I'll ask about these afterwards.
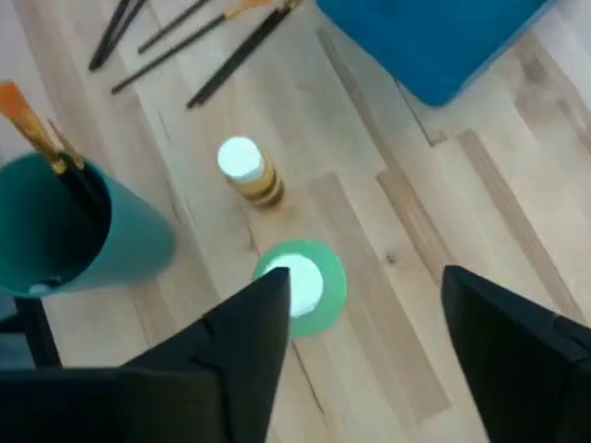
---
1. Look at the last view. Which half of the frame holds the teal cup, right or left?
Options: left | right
left
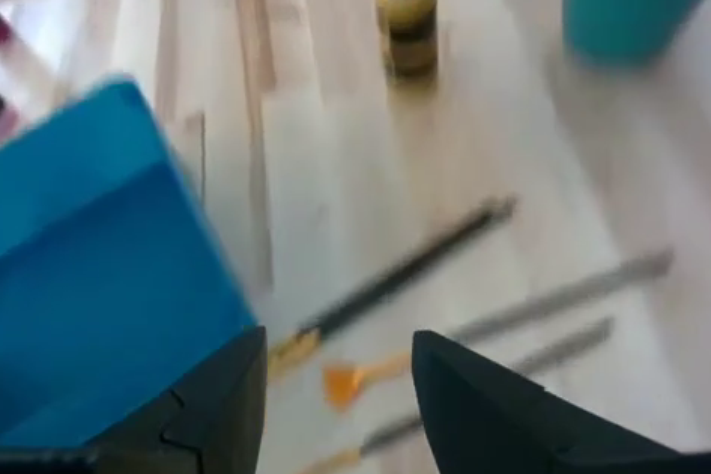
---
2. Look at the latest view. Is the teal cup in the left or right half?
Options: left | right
right
